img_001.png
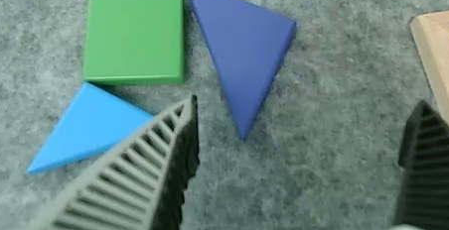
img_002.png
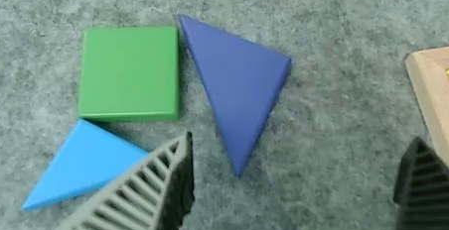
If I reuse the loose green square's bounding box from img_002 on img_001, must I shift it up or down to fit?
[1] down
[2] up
2
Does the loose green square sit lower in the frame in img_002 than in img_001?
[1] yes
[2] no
1
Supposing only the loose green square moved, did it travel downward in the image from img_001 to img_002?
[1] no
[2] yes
2
